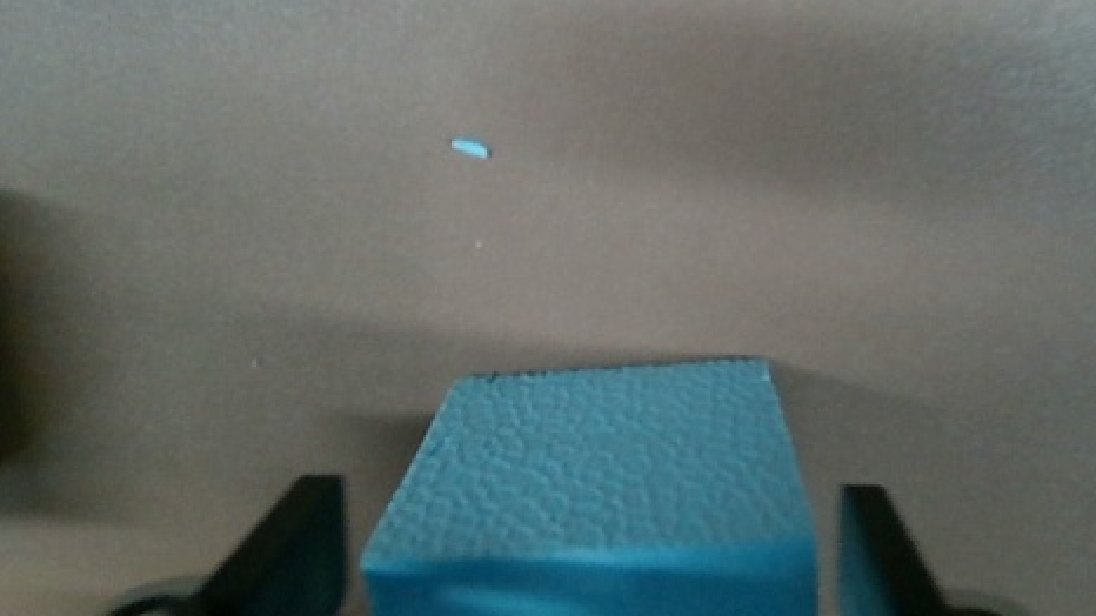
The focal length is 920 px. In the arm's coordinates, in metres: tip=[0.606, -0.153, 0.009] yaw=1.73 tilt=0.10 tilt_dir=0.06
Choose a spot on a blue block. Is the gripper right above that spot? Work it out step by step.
Blue block: pixel (586, 563)
Going straight down, the gripper lands at: (592, 535)
Offset right in the image ≈ 0.003 m
Offset up in the image ≈ 0.022 m (as if seen from straight overhead; perspective puts the point's pixel below the landing spot)
Image right, in the arm's axes = (cos(yaw), sin(yaw)) = (cos(1.73), sin(1.73)) = (-0.159, 0.987)
Image up, in the arm's axes = (-sin(yaw), cos(yaw)) = (-0.987, -0.159)
Move = offset right · image right + offset up · image up = 0.003 · (-0.159, 0.987) + 0.022 · (-0.987, -0.159) = (-0.022, -0.001) m
Goal = tip + move = (0.606, -0.153) + (-0.022, -0.001) = (0.584, -0.154) m
Distance to move = √((-0.022)² + (-0.001)²) = 0.022 m
Lined up (within 0.02 m)? 0.022 ≥ 0.02, so no
